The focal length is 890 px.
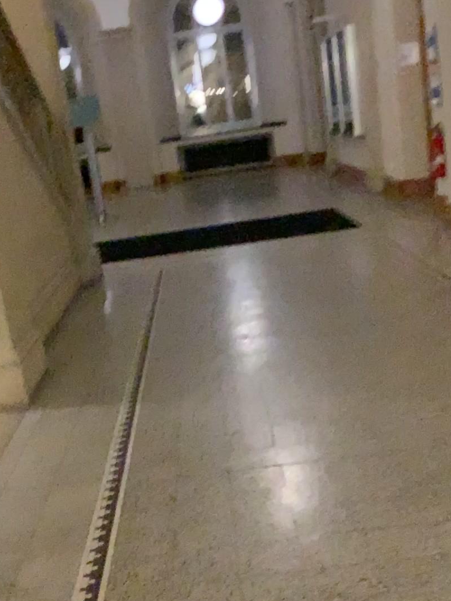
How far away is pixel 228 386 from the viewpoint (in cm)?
434

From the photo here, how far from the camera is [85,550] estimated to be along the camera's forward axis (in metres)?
2.88

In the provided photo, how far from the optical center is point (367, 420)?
3.69m

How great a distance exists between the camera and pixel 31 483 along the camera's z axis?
3495mm

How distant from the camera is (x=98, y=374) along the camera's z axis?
4.85 m

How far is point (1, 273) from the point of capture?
4.51 metres

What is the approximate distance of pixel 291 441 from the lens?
358 centimetres

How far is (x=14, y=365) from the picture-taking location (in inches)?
180

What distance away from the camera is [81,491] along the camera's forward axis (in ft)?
11.0
